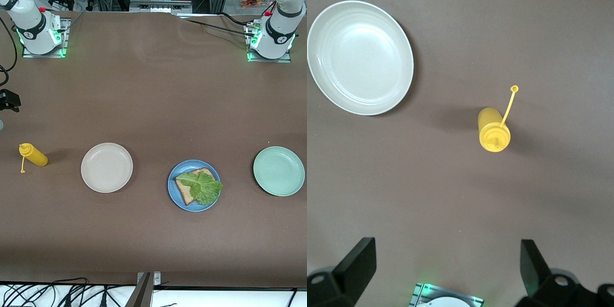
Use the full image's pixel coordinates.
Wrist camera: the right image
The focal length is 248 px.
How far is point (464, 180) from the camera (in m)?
0.561
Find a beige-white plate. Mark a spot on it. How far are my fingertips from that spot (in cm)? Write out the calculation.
Where the fingertips would meet: pixel (450, 244), depth ≈ 16.4 cm
Beige-white plate: pixel (360, 57), depth ≈ 47.1 cm
Ahead = object depth - fingertip depth = 47.1 - 16.4 = 30.7 cm
Right of the fingertips ≈ -19.4 cm
Down from the fingertips ≈ -24.6 cm
Distance = √(ahead² + right² + down²) = √(30.7² + (-19.4)² + (-24.6)²) = 43.9 cm
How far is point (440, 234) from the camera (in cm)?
61.5
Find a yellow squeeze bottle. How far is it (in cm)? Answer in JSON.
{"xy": [494, 130], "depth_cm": 36.7}
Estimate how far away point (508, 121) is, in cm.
51.0
